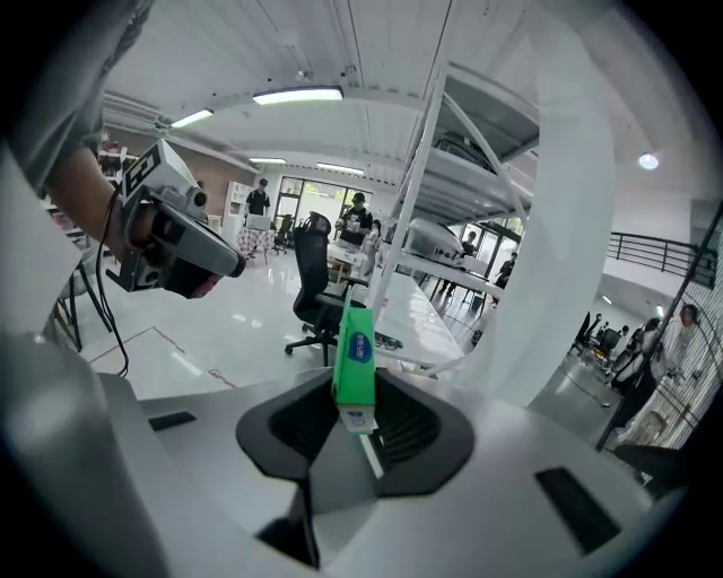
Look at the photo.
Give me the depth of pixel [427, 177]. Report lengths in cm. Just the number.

73.1

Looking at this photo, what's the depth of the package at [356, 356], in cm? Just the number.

9.5

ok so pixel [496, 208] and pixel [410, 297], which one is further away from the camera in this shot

pixel [410, 297]

